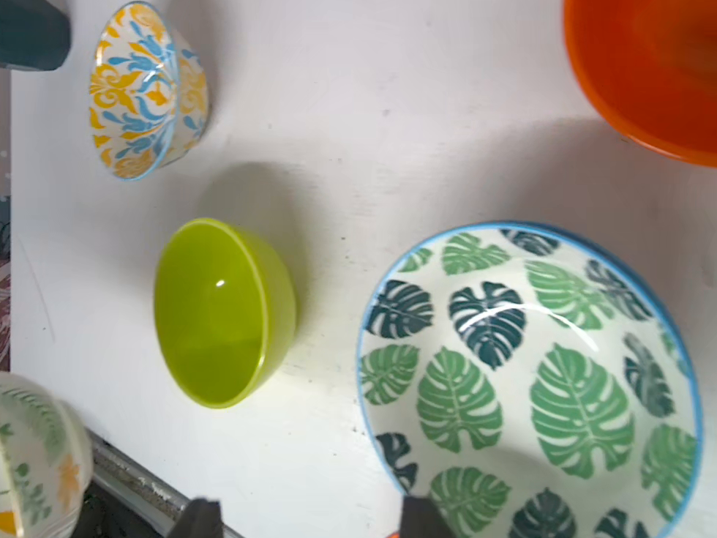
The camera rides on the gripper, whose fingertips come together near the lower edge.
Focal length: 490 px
How far forward is the leaf-patterned bowl located at column 530, row 397, measured from the fingertips along where the gripper points? Round it. Along where the gripper points, the separation between its tips and the leaf-patterned bowl located at column 530, row 397 is 11 cm.
Am I to the right of the leaf-patterned bowl located at column 530, row 397, meaning I should slide left? (yes/no) No.
